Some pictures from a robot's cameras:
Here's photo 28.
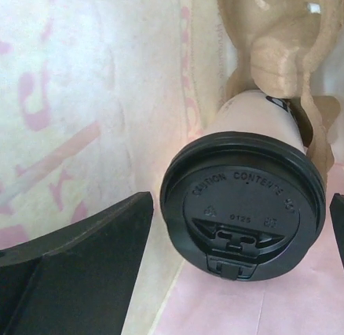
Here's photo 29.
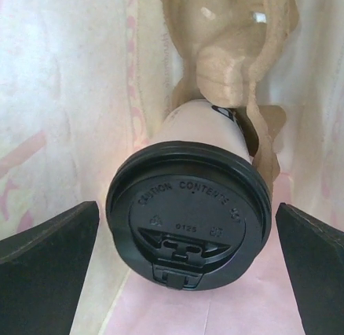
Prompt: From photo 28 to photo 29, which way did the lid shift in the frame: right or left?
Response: left

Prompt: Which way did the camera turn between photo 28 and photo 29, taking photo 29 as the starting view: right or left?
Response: left

